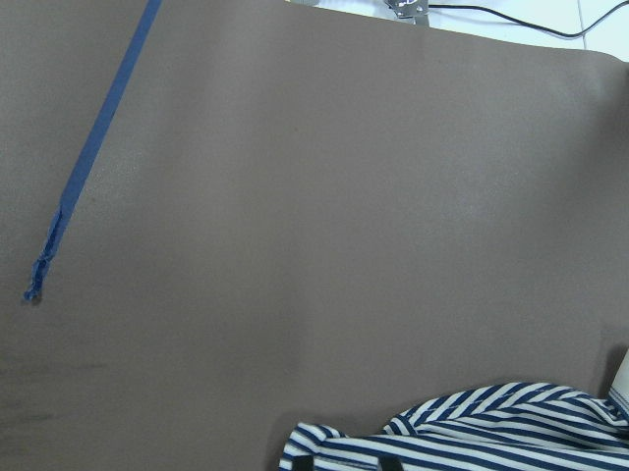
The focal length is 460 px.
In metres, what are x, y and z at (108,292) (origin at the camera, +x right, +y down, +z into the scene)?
(-0.111, 0.030, 0.246)

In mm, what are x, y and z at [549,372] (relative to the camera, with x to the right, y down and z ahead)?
(127, 73, 246)

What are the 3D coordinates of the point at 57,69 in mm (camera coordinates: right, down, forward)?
(-173, -114, 306)

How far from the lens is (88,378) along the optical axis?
0.228 meters

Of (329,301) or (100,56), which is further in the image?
(100,56)

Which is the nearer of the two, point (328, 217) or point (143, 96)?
point (328, 217)

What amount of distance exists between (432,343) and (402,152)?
12.5 cm

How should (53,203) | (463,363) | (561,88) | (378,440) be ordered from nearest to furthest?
(378,440)
(463,363)
(53,203)
(561,88)

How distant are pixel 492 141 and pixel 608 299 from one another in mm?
122

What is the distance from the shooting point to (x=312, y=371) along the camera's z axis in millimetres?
238

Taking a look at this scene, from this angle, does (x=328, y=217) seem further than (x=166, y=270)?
Yes

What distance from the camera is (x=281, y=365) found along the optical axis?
23.8 centimetres

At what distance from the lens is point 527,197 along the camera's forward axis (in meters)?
0.293

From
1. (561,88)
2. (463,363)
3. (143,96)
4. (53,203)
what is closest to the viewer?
(463,363)

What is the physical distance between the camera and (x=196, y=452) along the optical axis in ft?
0.716

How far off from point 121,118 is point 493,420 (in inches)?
11.03

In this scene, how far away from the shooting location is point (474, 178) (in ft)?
0.971

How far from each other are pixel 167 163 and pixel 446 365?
0.661 ft

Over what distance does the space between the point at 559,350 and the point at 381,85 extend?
0.204 metres

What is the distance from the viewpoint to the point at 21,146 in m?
0.279

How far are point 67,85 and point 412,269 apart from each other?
252 millimetres

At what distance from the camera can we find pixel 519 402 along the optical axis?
23.0 cm

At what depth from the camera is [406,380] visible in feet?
0.787
